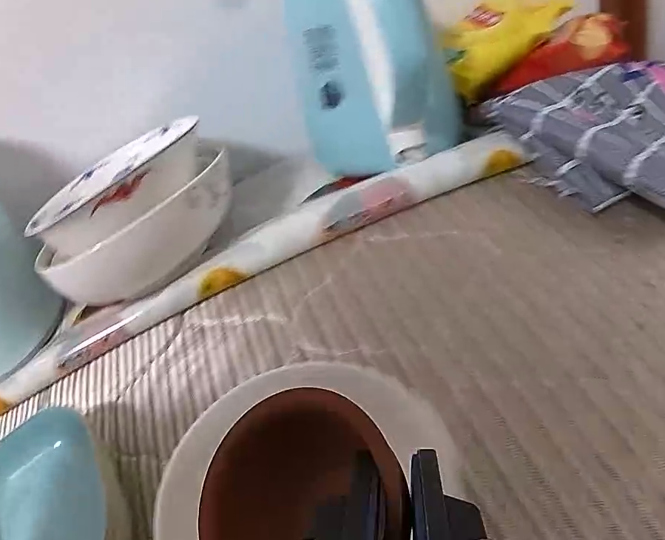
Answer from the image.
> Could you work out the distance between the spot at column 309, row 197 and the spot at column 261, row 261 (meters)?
Measured in 3D, the distance from the spot at column 309, row 197 to the spot at column 261, row 261 is 0.106 metres.
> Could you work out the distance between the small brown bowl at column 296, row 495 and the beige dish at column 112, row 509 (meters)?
Measured in 3D, the distance from the small brown bowl at column 296, row 495 to the beige dish at column 112, row 509 is 0.135 metres.
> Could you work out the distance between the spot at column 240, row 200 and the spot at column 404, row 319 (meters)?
Measured in 3D, the distance from the spot at column 240, row 200 to the spot at column 404, row 319 is 0.250 metres.
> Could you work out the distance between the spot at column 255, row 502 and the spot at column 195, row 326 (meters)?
Measured in 3D, the distance from the spot at column 255, row 502 to the spot at column 195, row 326 is 0.222 metres.
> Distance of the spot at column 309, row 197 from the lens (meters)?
The camera sees the spot at column 309, row 197 at a depth of 0.424 metres.
